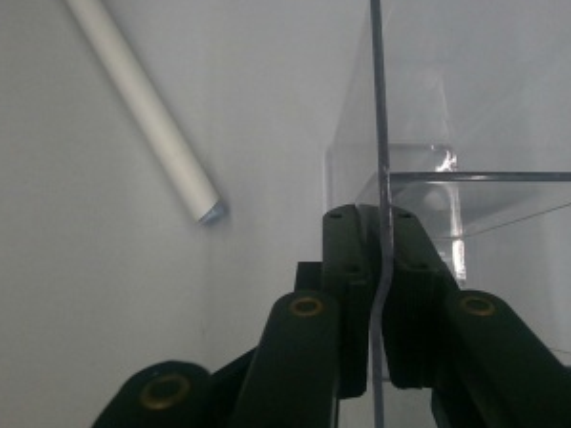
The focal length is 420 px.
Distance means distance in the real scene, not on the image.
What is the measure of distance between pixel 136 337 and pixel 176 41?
0.417ft

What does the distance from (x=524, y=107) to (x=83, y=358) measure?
22.2 centimetres

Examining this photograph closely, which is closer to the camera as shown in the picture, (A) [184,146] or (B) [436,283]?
(B) [436,283]

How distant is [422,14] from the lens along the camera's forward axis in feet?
0.652

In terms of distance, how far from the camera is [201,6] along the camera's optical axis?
19.2 centimetres

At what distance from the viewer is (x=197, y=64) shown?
187mm

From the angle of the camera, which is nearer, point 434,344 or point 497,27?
point 434,344

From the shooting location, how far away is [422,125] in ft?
0.616

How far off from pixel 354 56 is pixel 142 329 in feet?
0.492

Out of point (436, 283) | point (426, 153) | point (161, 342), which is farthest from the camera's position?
point (426, 153)

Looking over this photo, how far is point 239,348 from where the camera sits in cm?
16.6

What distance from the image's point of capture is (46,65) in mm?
183

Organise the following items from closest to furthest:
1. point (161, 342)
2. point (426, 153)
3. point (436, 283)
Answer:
point (436, 283) < point (161, 342) < point (426, 153)

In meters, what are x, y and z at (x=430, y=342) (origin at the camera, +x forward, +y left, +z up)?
(0.076, -0.027, -0.024)

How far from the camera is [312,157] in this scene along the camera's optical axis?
18.2cm

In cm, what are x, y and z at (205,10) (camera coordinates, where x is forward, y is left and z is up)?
(19.2, 3.6, 9.3)

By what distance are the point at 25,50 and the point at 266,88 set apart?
4.01 inches

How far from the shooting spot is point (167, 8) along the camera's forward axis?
0.191 m

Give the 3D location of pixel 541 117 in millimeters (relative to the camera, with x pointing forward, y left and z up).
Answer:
(192, -125, 47)

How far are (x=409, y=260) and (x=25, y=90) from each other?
0.177m

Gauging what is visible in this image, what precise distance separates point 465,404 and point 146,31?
0.190 meters

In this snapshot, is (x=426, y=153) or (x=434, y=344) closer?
(x=434, y=344)

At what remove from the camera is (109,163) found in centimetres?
17.7
